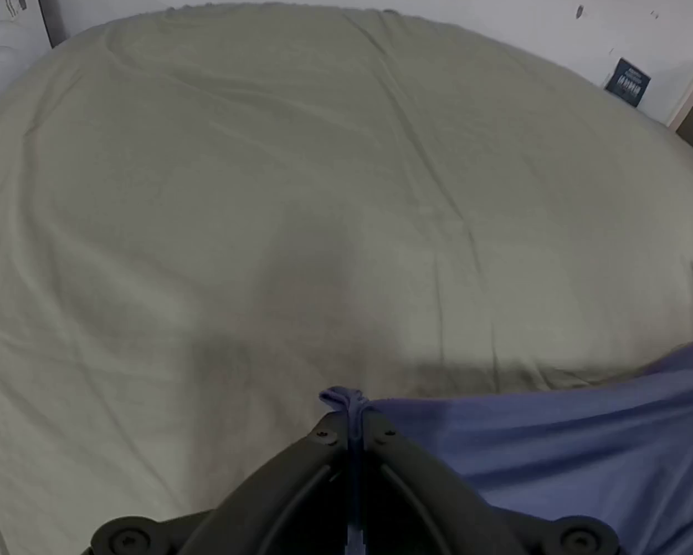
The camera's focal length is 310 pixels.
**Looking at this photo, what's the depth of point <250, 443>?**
131 millimeters

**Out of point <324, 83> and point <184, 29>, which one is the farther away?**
point <184, 29>

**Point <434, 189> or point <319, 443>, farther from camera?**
point <434, 189>

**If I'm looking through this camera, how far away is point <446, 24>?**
594 millimeters

